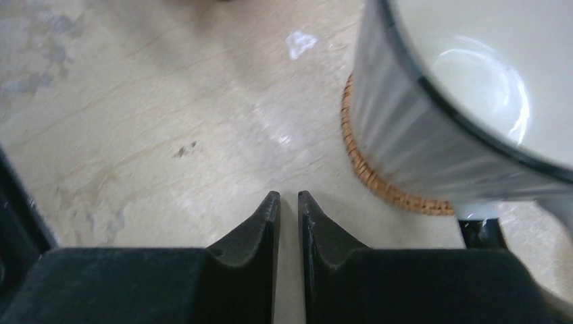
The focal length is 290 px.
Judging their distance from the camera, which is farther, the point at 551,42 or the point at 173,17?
the point at 173,17

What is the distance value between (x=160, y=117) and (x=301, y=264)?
11.5cm

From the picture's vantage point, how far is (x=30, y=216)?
0.170 metres

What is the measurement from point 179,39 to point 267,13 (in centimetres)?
5.6

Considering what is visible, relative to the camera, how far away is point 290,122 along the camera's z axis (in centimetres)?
16.1

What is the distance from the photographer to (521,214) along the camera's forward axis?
0.140 meters

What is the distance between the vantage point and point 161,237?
159mm

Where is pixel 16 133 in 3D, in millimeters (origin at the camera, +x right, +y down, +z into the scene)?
(-171, -21, 180)

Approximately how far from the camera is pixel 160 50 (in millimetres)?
177

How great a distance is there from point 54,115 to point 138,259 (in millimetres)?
195

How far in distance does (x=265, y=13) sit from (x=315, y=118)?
0.236 ft

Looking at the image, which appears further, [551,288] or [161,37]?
[161,37]

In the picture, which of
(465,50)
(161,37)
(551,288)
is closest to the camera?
(551,288)

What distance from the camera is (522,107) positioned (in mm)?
148

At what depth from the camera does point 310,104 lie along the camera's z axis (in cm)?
16.1

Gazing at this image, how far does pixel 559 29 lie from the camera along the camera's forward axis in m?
0.151

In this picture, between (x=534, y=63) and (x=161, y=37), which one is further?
(x=161, y=37)

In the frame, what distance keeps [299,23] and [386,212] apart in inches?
4.56

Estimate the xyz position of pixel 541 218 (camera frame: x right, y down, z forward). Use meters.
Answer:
(0.119, 0.025, 0.139)

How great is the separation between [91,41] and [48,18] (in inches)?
1.47

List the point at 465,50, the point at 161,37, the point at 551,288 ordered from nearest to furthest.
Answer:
the point at 551,288 → the point at 465,50 → the point at 161,37

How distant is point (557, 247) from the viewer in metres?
0.136

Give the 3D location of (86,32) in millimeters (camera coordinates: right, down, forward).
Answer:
(-131, -86, 185)
